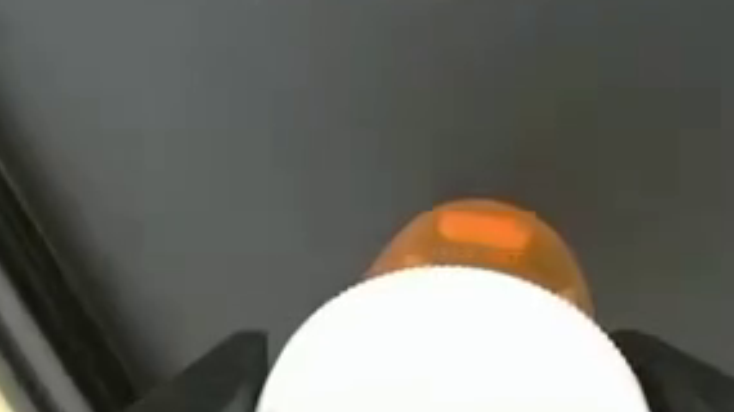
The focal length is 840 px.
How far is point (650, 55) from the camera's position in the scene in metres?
0.166

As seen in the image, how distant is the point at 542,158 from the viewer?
17.5 centimetres

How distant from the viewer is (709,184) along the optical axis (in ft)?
0.558

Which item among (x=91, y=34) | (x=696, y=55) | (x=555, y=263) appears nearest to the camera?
(x=555, y=263)

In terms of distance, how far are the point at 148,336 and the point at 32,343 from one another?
2.7 cm

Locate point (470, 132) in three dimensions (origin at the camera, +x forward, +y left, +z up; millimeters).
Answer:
(176, -21, 15)

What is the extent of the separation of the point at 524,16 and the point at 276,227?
0.231ft

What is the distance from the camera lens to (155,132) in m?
0.188

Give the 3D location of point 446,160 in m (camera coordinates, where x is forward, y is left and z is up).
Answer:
(0.178, -0.017, 0.009)

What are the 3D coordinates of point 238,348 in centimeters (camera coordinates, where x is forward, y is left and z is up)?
(9.8, 1.5, -1.7)

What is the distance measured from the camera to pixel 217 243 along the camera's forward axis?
193 millimetres

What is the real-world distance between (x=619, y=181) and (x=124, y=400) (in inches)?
4.95

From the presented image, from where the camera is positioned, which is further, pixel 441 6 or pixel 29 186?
pixel 29 186

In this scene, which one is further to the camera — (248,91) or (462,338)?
(248,91)

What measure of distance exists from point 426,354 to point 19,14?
14.3 cm

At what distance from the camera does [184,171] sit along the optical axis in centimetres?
18.9

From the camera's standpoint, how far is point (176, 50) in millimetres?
182

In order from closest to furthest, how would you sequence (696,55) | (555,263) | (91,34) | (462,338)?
(462,338), (555,263), (696,55), (91,34)

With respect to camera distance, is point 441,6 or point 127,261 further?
point 127,261

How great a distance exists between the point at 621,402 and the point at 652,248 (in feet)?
0.320

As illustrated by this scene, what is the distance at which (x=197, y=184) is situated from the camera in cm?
19.0

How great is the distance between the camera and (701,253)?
0.174m
